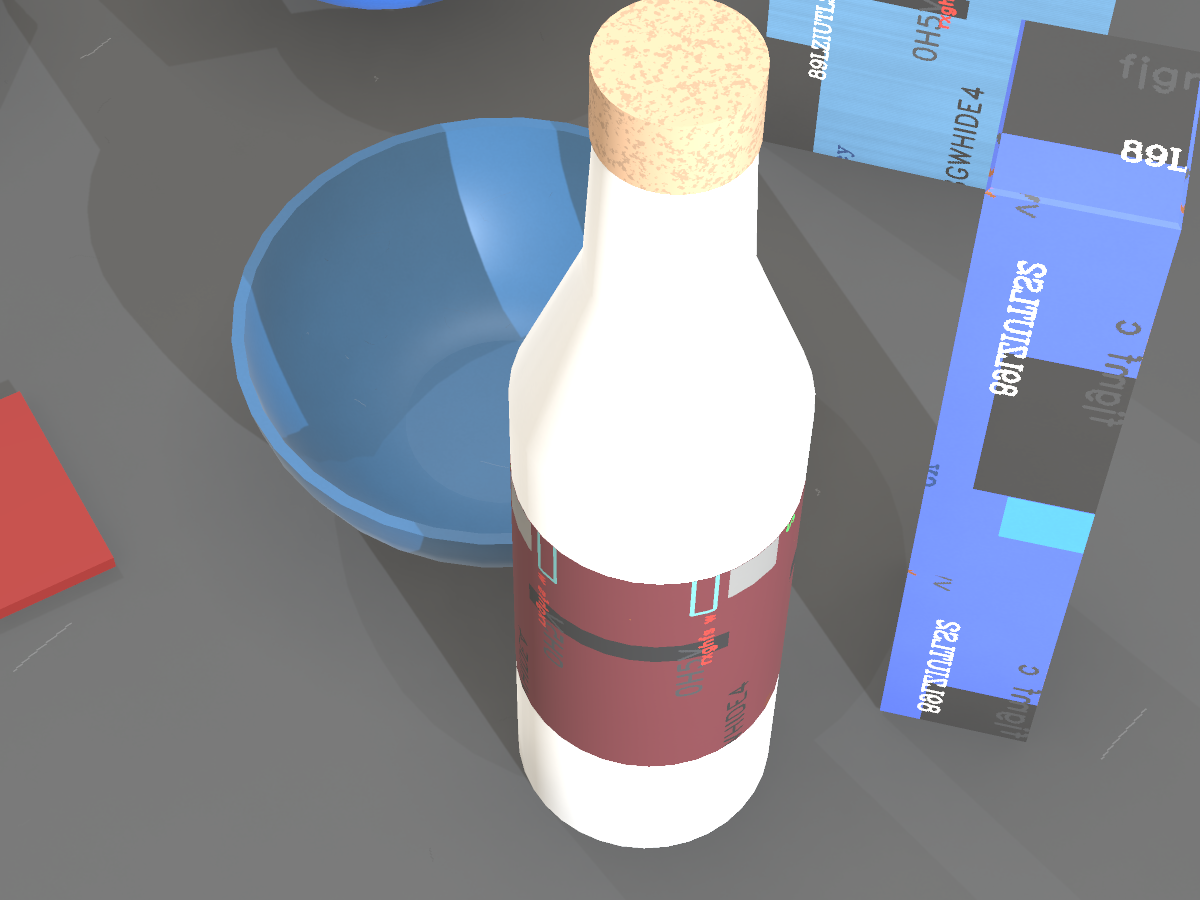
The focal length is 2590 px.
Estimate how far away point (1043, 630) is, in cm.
57.9
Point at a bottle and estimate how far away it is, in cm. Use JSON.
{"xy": [659, 450], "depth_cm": 48.1}
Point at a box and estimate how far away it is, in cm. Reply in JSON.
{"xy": [1042, 366], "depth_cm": 50.4}
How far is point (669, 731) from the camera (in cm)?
55.8
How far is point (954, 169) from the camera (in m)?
0.716
